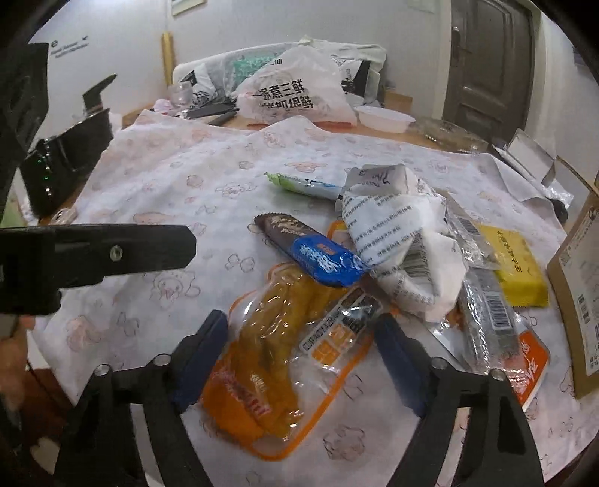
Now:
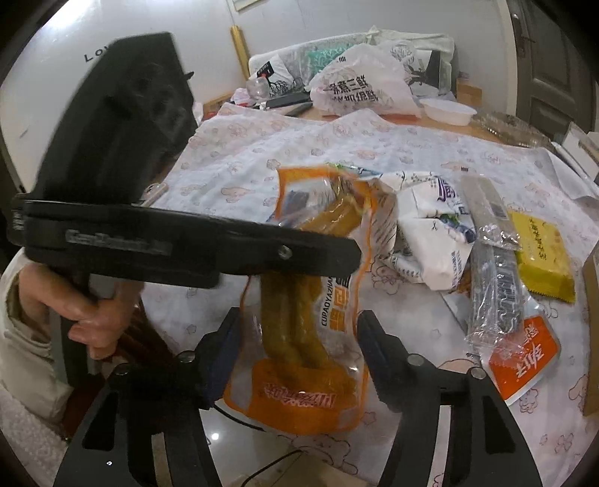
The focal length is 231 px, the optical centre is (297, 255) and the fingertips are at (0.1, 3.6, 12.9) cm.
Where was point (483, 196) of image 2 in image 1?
[448, 210]
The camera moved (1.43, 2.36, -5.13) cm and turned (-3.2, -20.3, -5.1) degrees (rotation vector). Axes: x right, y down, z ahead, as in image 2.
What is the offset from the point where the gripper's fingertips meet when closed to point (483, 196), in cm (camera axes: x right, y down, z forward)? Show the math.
Match in image 1: (448, 210)
Lens distortion: too large to triangulate
Estimated depth ≈ 17.6 cm
Right of the camera ≈ 19.3 cm
Down from the camera ≈ -6.2 cm
From the fingertips = (right, down, depth) − fingertips = (19.3, -6.2, 17.6) − (0.1, 3.6, 12.9) = (19.2, -9.8, 4.7) cm
Is that point where the fingertips would close? no
